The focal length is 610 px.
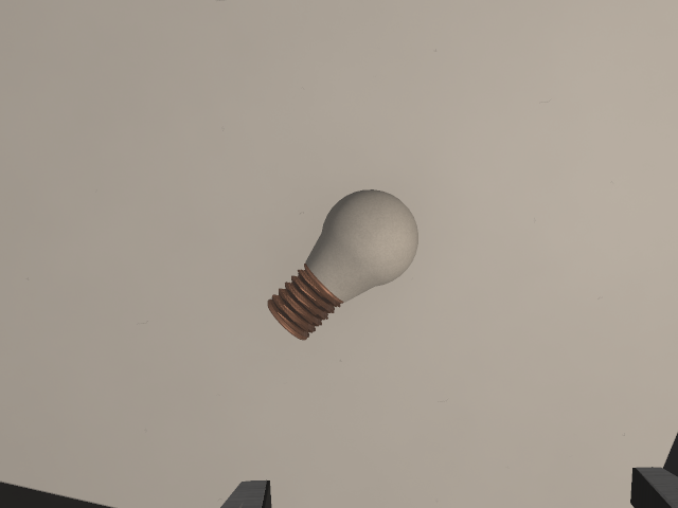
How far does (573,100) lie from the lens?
0.953 feet

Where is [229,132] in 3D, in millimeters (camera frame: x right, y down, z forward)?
(-51, -56, 286)

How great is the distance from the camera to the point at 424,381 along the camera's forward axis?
31.3 cm

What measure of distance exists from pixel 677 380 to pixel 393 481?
0.515 feet

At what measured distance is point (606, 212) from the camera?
0.988 feet

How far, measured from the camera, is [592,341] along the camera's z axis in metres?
0.313

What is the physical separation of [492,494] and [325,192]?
184mm

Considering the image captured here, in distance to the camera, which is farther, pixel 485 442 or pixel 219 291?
pixel 485 442

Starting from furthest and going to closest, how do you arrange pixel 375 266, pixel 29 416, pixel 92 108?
pixel 29 416, pixel 92 108, pixel 375 266

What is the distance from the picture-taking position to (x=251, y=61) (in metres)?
0.280

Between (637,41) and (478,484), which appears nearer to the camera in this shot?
(637,41)

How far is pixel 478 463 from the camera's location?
1.059 feet

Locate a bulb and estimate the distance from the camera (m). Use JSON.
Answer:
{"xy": [348, 259], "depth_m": 0.259}

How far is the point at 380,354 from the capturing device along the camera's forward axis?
309mm

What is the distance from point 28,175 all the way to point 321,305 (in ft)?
0.490

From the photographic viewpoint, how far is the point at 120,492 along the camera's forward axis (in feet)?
1.037

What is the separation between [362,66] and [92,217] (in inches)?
5.71

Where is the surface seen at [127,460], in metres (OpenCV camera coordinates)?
(-0.108, 0.106, 0.313)
